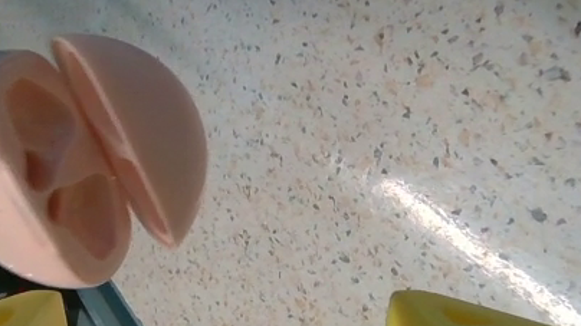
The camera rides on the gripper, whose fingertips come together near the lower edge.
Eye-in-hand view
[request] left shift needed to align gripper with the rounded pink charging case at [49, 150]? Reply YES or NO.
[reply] YES
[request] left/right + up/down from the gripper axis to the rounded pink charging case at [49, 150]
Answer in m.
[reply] left 0.031 and up 0.022
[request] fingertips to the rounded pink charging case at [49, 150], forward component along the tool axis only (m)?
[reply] 0.018
